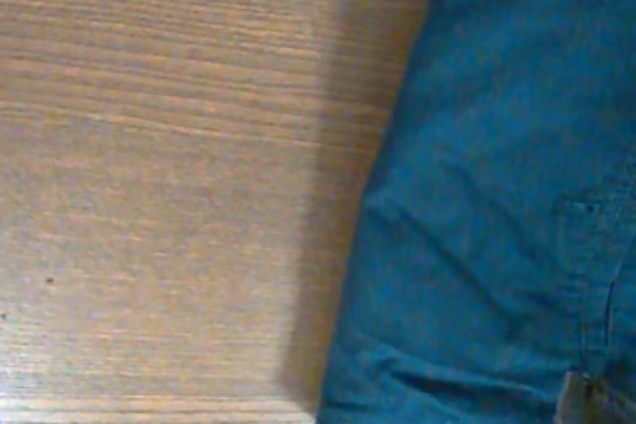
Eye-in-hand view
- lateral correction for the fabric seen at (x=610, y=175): Right.
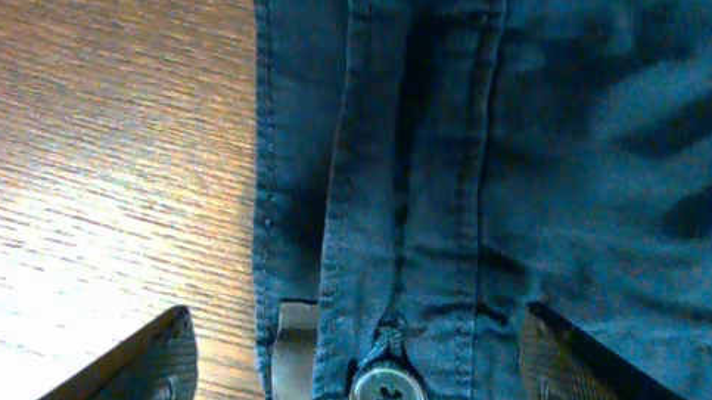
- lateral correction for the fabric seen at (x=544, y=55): Right.
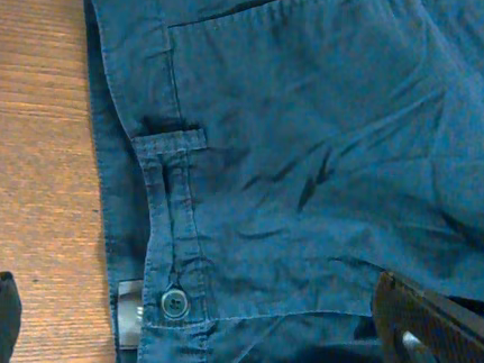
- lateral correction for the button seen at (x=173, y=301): Left.
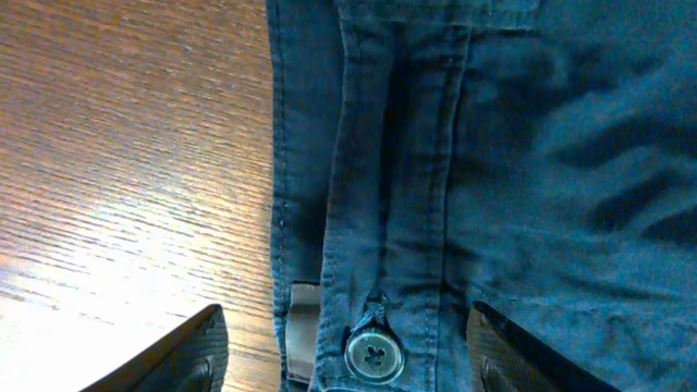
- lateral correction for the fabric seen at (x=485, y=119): Right.
